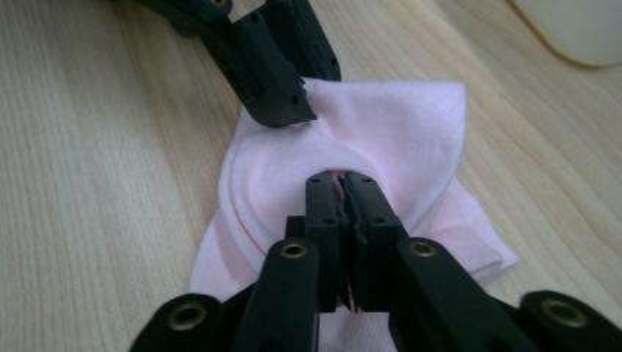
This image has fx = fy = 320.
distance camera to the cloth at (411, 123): 102 mm
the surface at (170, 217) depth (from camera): 115 mm
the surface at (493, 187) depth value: 133 mm
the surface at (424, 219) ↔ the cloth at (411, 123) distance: 31 mm
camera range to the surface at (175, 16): 88 mm
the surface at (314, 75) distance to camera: 116 mm
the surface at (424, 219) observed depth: 104 mm
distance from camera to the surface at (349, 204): 76 mm
